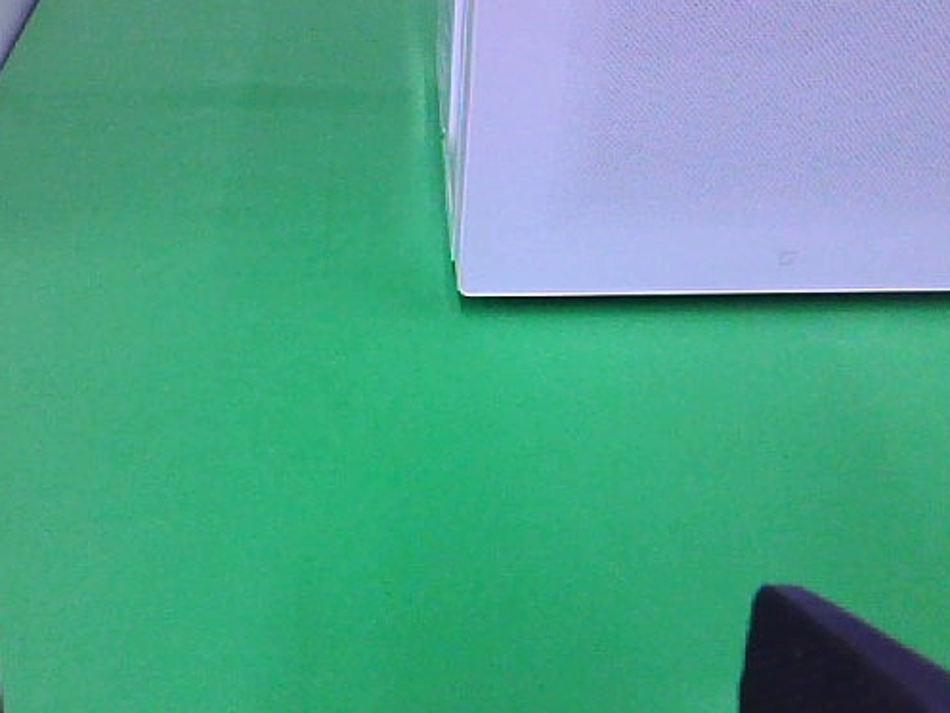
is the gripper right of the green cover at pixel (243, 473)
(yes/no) Yes
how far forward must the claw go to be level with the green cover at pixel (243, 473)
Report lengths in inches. 13.0 inches
